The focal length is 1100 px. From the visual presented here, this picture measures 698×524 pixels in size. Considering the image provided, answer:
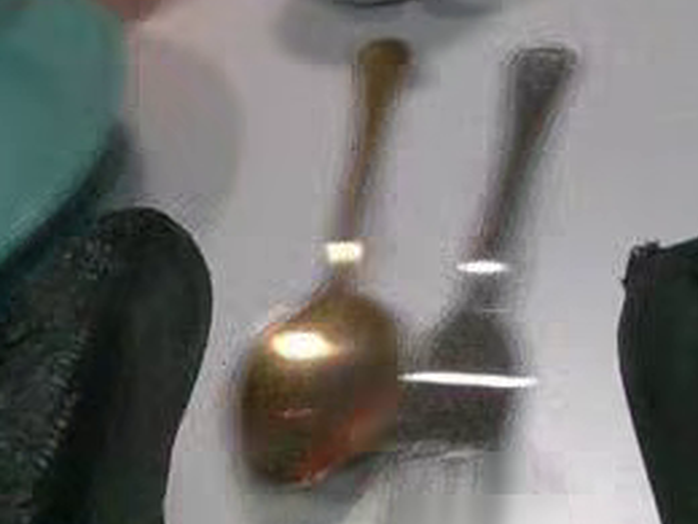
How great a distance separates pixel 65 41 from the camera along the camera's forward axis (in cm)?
37.6

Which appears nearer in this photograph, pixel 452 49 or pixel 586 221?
pixel 586 221

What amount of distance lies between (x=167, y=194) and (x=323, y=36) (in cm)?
9.1

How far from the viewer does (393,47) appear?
373mm

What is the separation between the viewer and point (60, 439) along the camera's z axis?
6.4 cm

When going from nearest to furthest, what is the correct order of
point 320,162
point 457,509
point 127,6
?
point 457,509 < point 320,162 < point 127,6

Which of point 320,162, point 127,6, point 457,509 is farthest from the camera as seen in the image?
point 127,6

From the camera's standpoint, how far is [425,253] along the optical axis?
0.957 ft

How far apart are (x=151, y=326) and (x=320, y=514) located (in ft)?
0.550

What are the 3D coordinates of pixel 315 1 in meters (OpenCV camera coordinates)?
(-0.013, -0.099, 0.412)

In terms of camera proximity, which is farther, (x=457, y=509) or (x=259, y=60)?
(x=259, y=60)

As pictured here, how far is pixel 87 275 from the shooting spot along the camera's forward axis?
0.083 m

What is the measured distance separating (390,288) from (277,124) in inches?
3.71

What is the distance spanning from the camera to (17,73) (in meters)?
0.391

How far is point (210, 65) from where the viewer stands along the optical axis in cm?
39.7

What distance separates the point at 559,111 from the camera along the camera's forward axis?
1.063 ft

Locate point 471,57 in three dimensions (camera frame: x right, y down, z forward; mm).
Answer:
(40, -67, 359)

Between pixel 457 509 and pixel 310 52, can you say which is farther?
pixel 310 52

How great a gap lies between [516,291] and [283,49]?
6.16 inches

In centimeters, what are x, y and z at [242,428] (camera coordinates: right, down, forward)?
(-2.4, 3.8, 25.4)

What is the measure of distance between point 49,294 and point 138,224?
0.016m

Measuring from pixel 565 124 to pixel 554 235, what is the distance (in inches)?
1.83

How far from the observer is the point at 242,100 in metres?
0.373
